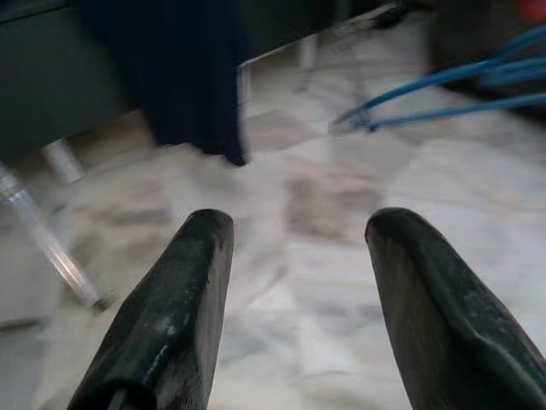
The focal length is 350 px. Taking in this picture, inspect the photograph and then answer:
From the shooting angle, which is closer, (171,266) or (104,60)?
(171,266)

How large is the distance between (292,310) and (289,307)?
11 millimetres

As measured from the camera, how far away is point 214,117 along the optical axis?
0.911 meters

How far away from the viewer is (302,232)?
100.4 centimetres

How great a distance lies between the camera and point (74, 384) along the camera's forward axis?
2.621 feet

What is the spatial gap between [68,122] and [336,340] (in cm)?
93.9

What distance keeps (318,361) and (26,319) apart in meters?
0.749

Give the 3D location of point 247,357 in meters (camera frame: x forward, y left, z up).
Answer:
(0.803, 0.065, -0.355)

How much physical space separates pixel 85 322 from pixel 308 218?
2.141ft

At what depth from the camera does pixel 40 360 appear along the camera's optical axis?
0.832m

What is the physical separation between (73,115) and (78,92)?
0.229 ft

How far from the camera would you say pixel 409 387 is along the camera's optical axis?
7.5cm

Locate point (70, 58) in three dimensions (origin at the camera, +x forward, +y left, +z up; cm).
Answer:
(91.3, 54.1, 38.3)

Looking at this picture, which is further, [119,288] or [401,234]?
[119,288]

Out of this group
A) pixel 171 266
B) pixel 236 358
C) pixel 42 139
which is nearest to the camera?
pixel 171 266

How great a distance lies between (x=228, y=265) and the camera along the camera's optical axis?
9.3 centimetres

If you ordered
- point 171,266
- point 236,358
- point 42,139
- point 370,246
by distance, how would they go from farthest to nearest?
1. point 42,139
2. point 236,358
3. point 370,246
4. point 171,266

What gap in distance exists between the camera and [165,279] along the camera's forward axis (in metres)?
0.062

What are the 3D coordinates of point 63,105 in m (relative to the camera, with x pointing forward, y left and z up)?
(0.962, 0.590, 0.273)

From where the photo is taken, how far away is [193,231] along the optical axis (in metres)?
0.077

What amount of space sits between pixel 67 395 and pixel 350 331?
664 mm

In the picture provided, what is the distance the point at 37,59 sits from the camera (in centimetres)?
87.5

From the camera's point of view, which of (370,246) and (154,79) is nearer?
(370,246)
